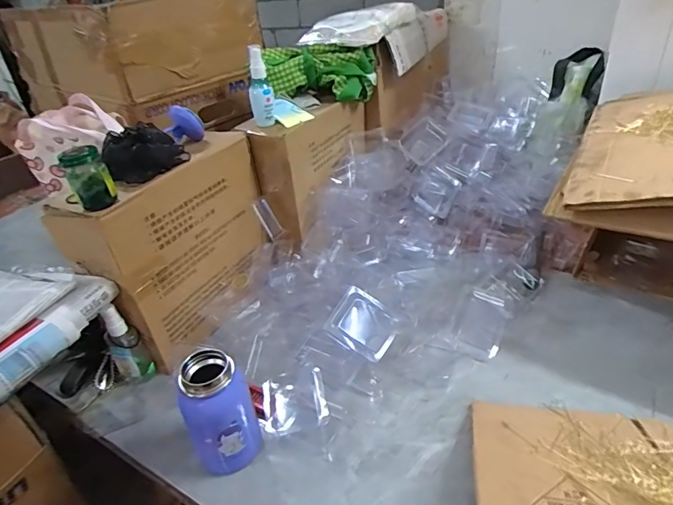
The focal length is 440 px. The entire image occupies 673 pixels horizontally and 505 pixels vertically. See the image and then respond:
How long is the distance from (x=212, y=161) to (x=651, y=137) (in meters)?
0.635

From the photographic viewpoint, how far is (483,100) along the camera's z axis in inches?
36.65

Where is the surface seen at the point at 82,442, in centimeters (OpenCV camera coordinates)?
(-36.5, 27.3, 63.8)

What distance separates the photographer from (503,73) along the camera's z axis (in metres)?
1.062

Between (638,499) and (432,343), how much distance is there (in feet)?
1.051

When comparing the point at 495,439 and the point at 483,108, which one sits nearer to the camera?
the point at 495,439

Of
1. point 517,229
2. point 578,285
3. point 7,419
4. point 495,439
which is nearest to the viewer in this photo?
point 495,439

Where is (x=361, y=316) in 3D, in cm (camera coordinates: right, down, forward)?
(3.6, 9.2, 64.1)

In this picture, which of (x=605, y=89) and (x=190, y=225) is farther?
(x=605, y=89)

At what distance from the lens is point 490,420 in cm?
52.2

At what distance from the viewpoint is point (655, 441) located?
1.520 ft

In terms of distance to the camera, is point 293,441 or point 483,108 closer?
point 293,441

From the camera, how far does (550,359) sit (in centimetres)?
62.3

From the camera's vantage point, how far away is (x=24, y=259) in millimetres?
1013

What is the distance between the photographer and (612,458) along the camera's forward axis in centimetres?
43.8

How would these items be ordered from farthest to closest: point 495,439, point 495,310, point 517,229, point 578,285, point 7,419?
point 517,229 > point 578,285 > point 495,310 > point 7,419 > point 495,439

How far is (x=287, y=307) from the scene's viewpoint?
72.9 centimetres

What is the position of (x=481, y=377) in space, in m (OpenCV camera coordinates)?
(0.196, 0.170, 0.601)

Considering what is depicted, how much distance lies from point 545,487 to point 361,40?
0.711m

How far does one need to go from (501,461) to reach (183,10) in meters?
0.857

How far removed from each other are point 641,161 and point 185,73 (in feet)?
2.468

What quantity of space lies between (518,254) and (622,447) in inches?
16.28

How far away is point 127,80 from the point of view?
29.92 inches
